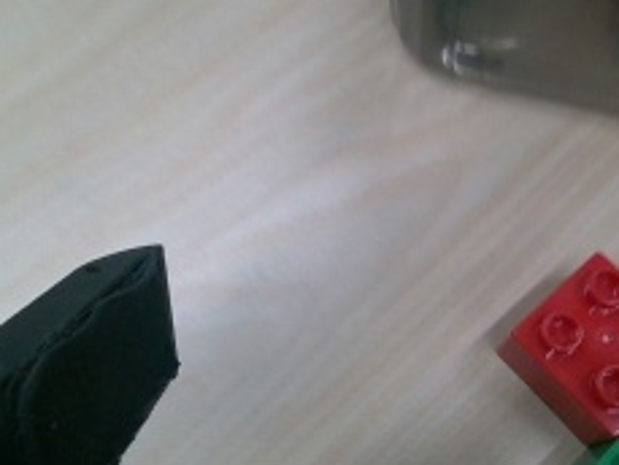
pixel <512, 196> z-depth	6.5 inches.
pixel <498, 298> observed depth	6.0 inches.
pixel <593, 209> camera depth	6.3 inches.
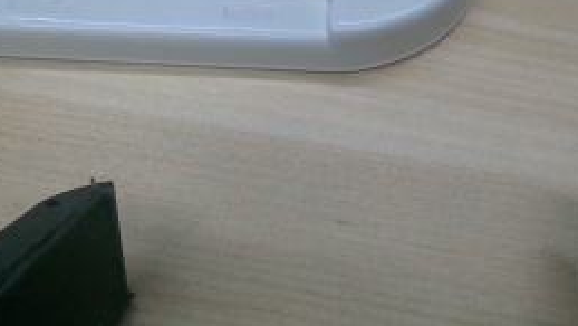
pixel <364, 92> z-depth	4.7 inches.
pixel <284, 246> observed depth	4.0 inches.
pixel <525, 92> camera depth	4.6 inches.
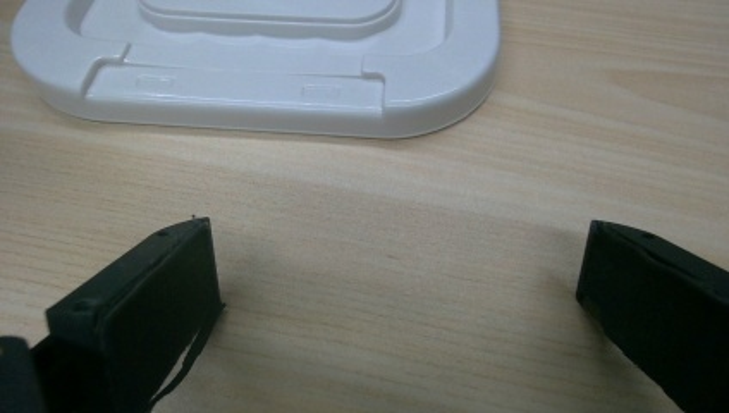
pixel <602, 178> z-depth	4.5 inches.
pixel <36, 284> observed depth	3.9 inches.
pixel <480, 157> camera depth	4.6 inches.
